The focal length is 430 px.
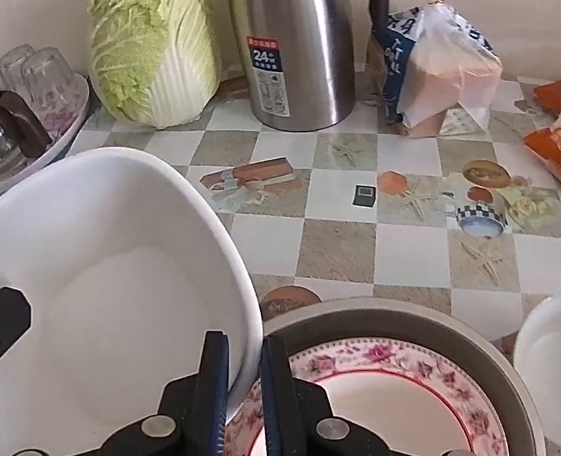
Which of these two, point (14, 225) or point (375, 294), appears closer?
point (14, 225)

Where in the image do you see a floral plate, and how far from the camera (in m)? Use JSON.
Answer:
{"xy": [376, 410], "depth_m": 0.257}

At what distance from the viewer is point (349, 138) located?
18.13 inches

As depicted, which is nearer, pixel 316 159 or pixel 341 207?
pixel 341 207

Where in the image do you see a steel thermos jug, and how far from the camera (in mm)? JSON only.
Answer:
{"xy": [293, 10], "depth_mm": 370}

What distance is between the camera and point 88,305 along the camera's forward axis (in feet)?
0.540

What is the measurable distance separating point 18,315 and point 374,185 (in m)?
0.346

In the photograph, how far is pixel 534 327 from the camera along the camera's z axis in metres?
0.260

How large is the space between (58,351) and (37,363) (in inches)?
0.46

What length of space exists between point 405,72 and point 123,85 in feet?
0.959

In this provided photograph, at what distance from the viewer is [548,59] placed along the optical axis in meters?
0.473

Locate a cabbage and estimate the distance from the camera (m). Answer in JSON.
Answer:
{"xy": [155, 38], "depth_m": 0.380}

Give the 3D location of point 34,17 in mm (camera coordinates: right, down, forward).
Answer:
(-382, -341, 532)

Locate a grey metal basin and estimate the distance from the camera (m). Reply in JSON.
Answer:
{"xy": [493, 355], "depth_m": 0.236}

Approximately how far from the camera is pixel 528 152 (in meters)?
0.418

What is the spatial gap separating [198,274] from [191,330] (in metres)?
0.021

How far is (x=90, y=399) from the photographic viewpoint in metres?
0.148

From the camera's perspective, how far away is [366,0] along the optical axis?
0.458 metres

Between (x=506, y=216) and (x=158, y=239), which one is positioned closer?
(x=158, y=239)

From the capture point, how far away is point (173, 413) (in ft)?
0.268

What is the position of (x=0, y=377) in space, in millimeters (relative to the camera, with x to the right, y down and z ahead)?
(-104, 56, 126)

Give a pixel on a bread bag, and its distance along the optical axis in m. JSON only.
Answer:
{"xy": [438, 52], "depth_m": 0.362}
